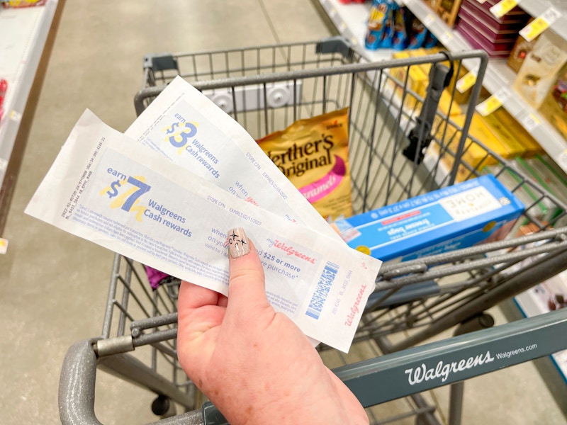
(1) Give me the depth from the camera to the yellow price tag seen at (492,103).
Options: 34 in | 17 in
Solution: 34 in
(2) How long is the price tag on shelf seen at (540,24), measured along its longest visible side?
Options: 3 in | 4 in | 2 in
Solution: 3 in
